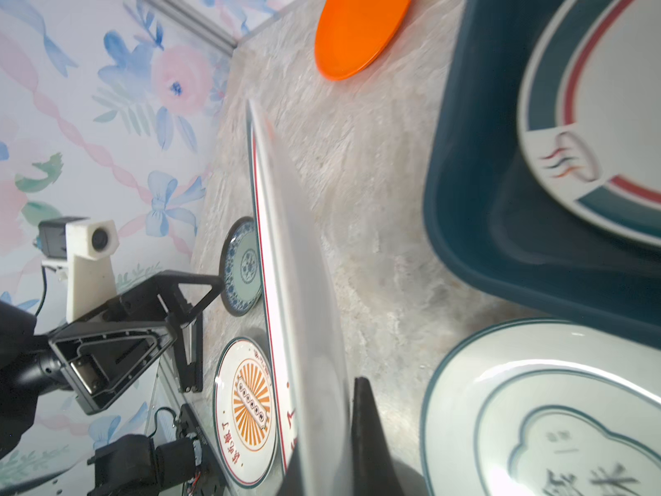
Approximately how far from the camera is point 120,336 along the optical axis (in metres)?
0.216

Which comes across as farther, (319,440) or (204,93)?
(204,93)

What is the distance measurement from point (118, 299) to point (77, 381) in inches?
3.10

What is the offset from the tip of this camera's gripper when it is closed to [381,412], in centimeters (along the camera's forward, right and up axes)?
(16.6, 4.7, -9.4)

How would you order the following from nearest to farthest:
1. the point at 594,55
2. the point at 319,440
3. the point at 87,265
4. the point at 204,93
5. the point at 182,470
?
the point at 319,440, the point at 594,55, the point at 87,265, the point at 182,470, the point at 204,93

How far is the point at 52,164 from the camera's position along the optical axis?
0.528 meters

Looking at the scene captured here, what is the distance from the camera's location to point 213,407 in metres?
0.462

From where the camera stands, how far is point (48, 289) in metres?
0.556

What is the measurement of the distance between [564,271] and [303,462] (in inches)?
7.55

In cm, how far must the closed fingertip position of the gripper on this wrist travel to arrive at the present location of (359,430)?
2.7

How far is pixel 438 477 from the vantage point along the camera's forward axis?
207 millimetres

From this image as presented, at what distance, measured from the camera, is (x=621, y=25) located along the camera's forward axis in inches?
6.14

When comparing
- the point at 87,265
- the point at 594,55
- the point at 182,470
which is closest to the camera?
the point at 594,55

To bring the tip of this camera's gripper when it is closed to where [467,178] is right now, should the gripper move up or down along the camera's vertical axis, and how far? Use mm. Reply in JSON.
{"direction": "up", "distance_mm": 97}

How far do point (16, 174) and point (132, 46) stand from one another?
320mm

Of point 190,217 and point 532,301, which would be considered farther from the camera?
point 190,217

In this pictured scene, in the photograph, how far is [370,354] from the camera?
0.910 feet

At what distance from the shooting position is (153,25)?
1.947 ft

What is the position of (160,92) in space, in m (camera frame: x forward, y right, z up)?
(0.626, -0.382, 0.327)

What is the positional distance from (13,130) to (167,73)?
0.293 metres

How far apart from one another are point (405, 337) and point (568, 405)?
0.380 ft

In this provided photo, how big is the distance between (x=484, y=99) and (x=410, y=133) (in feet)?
0.282

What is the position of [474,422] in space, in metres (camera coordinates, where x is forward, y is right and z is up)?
(0.204, 0.106, -0.119)

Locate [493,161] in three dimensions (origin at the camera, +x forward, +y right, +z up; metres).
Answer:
(0.205, 0.120, 0.059)

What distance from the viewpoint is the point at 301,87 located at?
1.408 feet

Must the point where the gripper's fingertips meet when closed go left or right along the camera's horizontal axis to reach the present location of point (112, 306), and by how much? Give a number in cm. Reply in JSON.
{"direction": "left", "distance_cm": 20.8}

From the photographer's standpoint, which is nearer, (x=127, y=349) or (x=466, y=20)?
(x=466, y=20)
